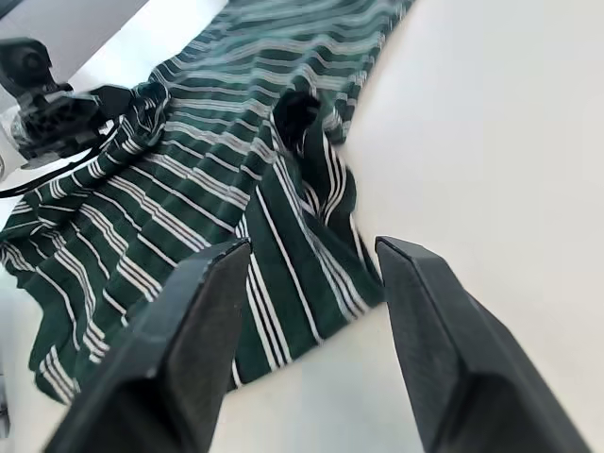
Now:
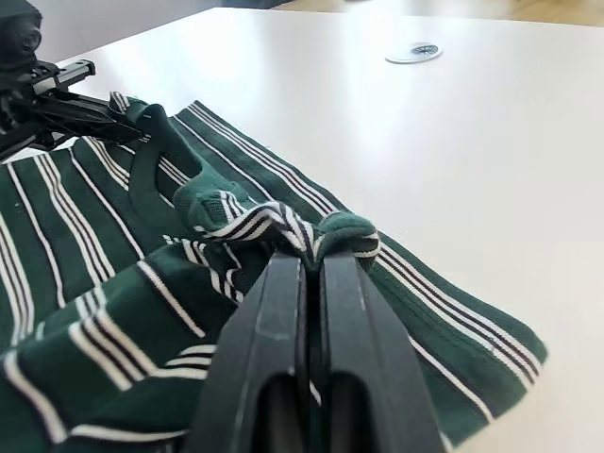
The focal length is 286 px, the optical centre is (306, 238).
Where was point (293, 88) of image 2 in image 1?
out of view
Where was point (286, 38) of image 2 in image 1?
out of view
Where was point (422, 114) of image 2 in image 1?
out of view
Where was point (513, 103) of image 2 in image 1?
out of view
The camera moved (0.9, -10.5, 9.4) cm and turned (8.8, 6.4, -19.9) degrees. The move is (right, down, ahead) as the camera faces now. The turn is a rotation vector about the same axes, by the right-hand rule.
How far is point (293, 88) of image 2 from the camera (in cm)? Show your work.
In image 1: out of view, so can't triangulate
Estimated depth ≈ 32.8 cm
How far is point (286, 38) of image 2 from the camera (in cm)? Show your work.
In image 1: out of view, so can't triangulate
Estimated depth ≈ 46.8 cm
